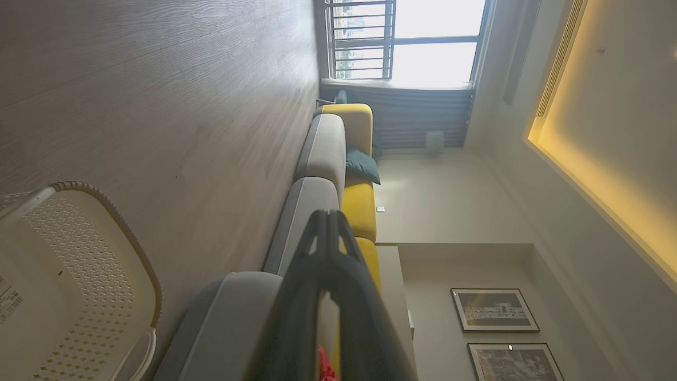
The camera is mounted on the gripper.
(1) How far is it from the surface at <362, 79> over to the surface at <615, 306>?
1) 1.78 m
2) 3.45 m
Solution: 2) 3.45 m
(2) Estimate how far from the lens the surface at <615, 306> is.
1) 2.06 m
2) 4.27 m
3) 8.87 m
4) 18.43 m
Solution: 1) 2.06 m
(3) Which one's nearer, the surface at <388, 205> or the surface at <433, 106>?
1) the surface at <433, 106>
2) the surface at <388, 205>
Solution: 2) the surface at <388, 205>
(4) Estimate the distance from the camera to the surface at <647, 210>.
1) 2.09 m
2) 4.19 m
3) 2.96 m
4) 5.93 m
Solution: 1) 2.09 m
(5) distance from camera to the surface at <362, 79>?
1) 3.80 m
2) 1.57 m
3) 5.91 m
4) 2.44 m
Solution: 1) 3.80 m
